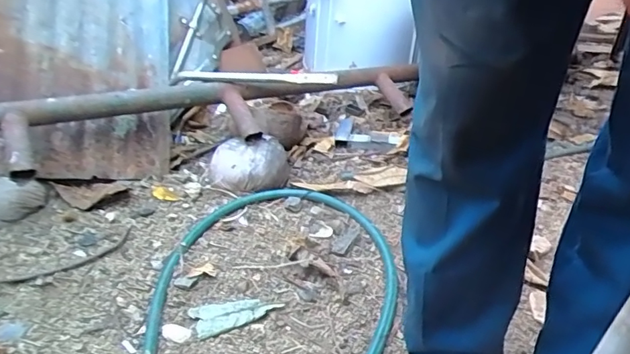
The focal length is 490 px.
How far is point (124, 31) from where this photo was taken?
56.44 inches

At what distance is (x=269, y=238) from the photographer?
1.04 metres

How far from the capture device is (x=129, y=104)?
1278 mm

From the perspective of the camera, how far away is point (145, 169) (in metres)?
1.31

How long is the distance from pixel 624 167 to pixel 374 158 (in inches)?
31.77

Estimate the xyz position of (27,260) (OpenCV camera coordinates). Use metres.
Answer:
(-0.606, 0.176, 1.039)

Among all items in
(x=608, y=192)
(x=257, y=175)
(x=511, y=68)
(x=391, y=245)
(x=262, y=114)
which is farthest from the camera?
(x=262, y=114)

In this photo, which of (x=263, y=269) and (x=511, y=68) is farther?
(x=263, y=269)

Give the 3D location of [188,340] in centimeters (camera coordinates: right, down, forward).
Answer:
(-21.4, 27.6, 83.3)

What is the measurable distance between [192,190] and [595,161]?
891 millimetres

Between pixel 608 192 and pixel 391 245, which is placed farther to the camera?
pixel 391 245

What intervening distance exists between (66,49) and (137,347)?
40.94 inches

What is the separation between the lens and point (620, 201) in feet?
1.66

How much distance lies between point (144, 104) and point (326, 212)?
602 millimetres

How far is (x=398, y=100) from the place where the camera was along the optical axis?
1446 mm

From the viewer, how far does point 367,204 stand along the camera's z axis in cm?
113.7

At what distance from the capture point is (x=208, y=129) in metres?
1.55

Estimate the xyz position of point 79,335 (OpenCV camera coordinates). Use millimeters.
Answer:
(-407, 274, 850)

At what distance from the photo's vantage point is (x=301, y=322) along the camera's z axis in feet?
2.80

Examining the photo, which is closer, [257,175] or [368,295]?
[368,295]

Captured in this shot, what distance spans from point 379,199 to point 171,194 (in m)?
0.51

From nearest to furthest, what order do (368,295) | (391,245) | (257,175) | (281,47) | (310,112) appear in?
(368,295) → (391,245) → (257,175) → (310,112) → (281,47)

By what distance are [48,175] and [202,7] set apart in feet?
2.52
